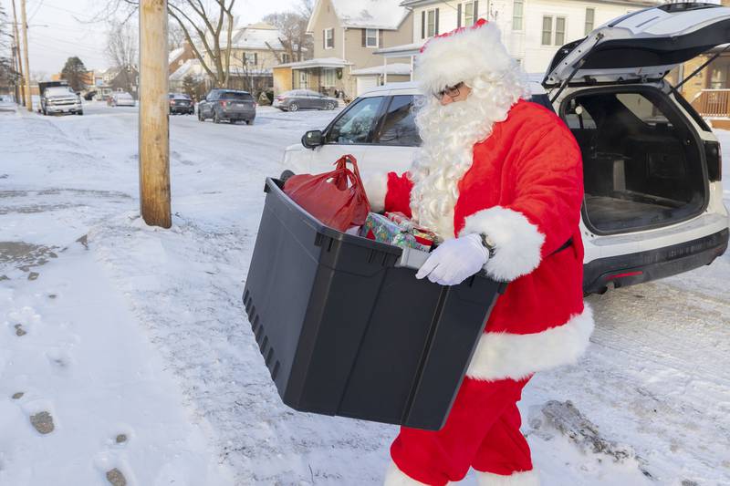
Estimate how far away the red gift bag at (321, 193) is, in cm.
207.0
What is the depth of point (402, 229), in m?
2.010
